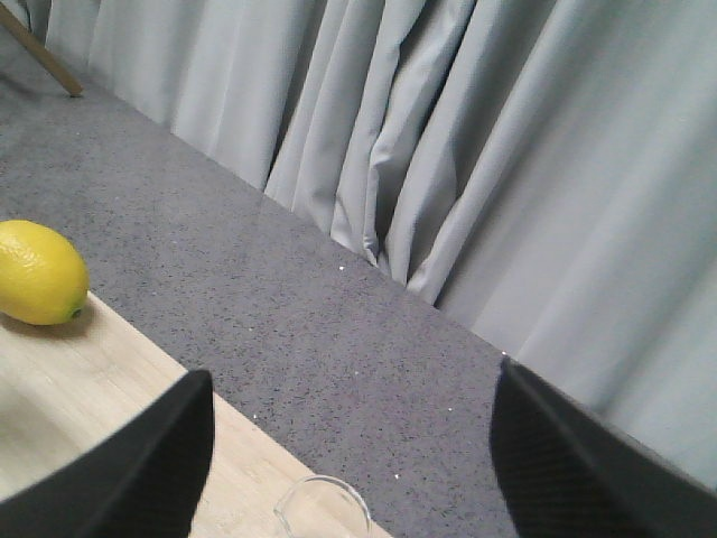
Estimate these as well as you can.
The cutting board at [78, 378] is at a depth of 37.8 centimeters.
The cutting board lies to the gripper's left.
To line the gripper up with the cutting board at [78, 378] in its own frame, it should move 19.1 centimeters left and 13.9 centimeters down.
